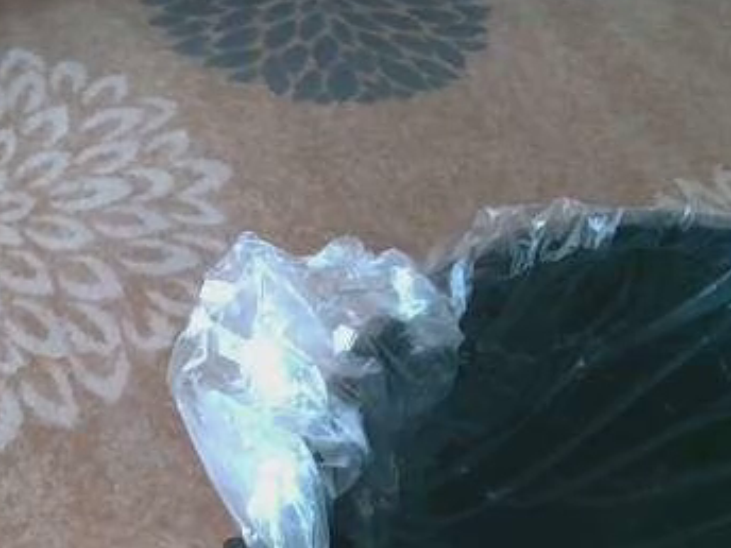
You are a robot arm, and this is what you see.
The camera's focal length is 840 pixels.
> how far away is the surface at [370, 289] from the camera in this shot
7.9 in
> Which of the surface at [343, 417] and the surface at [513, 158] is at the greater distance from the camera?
The surface at [513, 158]
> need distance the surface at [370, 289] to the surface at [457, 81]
28.1 in
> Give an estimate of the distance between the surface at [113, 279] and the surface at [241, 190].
5.8 in
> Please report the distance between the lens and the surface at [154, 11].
34.3 in
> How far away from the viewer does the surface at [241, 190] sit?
28.5 in
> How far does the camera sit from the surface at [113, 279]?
24.8 in
